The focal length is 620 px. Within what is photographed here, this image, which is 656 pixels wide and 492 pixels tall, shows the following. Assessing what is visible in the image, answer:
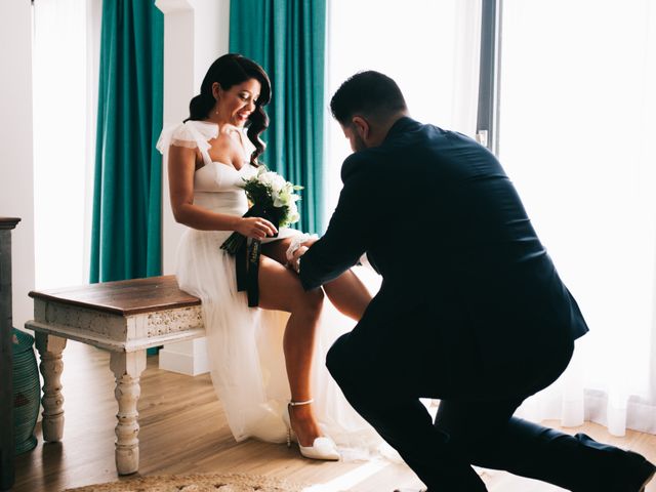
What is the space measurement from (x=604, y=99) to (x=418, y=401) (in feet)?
5.64

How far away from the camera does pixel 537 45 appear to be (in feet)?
9.02

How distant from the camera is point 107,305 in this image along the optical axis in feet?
7.07

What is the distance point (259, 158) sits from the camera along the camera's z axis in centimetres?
363

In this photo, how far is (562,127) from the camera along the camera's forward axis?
2709 millimetres

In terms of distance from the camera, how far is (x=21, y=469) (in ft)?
7.18

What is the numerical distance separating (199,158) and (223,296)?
23.8 inches

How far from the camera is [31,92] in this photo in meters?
2.61

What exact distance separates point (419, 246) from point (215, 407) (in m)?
1.81

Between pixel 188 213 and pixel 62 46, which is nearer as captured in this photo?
pixel 188 213

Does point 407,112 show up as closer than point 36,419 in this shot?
Yes

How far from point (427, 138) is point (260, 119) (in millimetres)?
1543

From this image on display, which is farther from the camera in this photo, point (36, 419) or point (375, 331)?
point (36, 419)

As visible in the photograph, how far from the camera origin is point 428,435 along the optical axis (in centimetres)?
157

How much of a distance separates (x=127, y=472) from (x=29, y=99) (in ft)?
5.18

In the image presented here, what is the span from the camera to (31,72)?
8.55 feet

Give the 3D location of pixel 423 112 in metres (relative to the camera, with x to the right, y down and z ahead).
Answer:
(0.48, -0.67, 3.10)

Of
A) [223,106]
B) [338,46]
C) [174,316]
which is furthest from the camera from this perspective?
[338,46]

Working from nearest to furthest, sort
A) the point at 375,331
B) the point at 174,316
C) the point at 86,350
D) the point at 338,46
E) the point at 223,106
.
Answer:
the point at 375,331
the point at 174,316
the point at 223,106
the point at 338,46
the point at 86,350

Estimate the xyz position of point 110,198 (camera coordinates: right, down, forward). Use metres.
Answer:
(-1.44, -0.32, 4.08)

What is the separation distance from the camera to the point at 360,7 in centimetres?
330

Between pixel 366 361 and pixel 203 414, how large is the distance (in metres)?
1.51

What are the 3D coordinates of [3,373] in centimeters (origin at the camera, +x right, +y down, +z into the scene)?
(-106, 42, 201)
